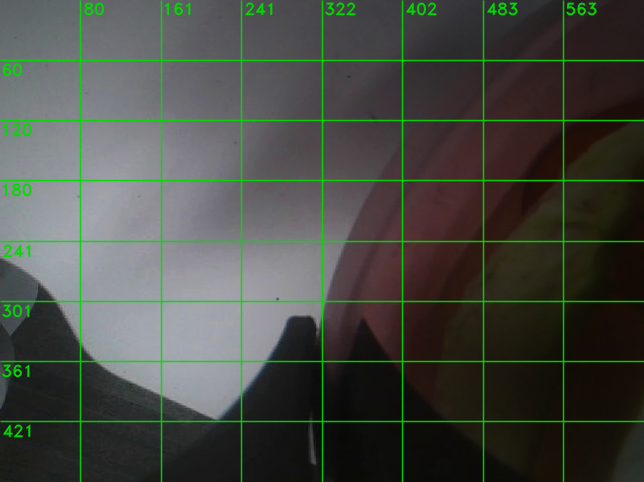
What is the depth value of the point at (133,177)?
About 0.202 metres.

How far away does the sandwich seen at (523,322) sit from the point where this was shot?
About 0.123 metres.

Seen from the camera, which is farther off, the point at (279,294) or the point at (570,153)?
The point at (279,294).

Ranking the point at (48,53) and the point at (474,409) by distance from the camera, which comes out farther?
The point at (48,53).

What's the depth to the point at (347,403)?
About 0.087 metres.

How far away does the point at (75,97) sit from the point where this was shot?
About 0.185 metres.

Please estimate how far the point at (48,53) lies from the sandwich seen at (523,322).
About 0.176 metres.

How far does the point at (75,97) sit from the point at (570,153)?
About 0.166 metres.

